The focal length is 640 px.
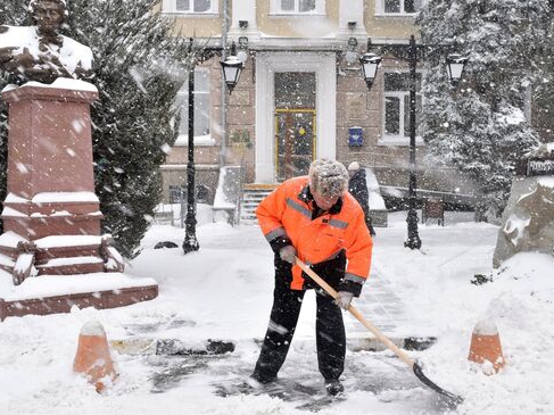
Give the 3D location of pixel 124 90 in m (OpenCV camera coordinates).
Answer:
(-2.00, -1.54, 8.47)

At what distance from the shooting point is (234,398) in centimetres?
434

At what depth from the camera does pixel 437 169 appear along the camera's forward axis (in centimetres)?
2030

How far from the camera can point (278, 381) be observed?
491 cm

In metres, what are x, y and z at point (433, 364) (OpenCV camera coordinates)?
(1.23, 1.23, 4.99)

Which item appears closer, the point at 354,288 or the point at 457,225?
the point at 354,288

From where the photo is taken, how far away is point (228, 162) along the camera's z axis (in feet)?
71.5

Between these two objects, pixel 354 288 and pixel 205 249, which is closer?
pixel 354 288

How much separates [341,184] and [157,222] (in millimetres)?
15580

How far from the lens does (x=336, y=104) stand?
21.9m

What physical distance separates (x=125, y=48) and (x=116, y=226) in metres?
2.34

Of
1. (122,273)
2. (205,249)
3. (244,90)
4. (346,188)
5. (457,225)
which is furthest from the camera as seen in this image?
(244,90)

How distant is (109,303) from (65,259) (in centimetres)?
66

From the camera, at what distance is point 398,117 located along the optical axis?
73.5 feet

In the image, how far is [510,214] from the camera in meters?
8.38

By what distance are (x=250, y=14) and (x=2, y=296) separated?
56.2ft

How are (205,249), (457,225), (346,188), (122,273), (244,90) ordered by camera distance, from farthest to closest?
1. (244,90)
2. (457,225)
3. (205,249)
4. (122,273)
5. (346,188)

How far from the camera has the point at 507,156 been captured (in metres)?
18.9

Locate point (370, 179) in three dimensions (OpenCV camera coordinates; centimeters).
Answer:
(303, -92, 2064)

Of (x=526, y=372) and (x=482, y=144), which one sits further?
(x=482, y=144)

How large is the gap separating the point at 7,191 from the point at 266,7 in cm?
1620

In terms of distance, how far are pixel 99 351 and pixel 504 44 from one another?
17124 mm

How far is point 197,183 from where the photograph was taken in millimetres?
21716
